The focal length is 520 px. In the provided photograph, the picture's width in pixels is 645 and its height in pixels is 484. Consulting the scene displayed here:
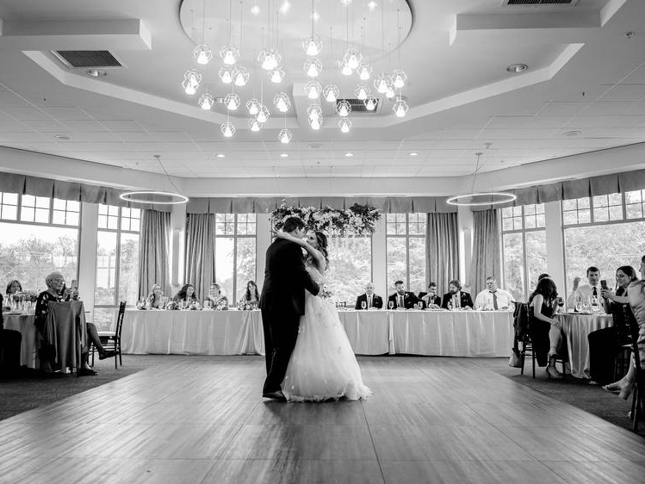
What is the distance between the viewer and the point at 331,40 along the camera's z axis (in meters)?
5.84

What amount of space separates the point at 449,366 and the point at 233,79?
506 cm

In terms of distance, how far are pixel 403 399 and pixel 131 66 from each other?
5070 millimetres

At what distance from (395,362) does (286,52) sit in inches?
192

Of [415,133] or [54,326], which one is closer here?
[54,326]

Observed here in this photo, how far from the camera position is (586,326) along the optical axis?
6.34 meters

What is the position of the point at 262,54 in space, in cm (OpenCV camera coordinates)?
(-56, -173, 478)

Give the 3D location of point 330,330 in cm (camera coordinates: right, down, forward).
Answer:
(8, 87, 511)

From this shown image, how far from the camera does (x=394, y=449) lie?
3.37m

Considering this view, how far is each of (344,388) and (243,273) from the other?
8.75m

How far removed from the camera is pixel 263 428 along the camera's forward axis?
154 inches

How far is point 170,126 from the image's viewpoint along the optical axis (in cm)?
819

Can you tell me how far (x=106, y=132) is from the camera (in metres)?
8.87

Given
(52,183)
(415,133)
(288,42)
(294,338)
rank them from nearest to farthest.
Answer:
(294,338)
(288,42)
(415,133)
(52,183)

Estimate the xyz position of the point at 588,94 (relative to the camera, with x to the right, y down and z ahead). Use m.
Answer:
(3.61, -2.00, 7.03)

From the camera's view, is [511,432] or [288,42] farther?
[288,42]

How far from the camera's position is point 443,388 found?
576cm

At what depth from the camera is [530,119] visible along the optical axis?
320 inches

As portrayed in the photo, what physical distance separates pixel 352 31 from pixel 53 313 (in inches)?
201

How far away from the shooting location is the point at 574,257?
1135cm

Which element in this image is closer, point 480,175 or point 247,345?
point 247,345

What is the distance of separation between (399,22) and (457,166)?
6655mm

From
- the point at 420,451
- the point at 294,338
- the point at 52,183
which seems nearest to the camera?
the point at 420,451
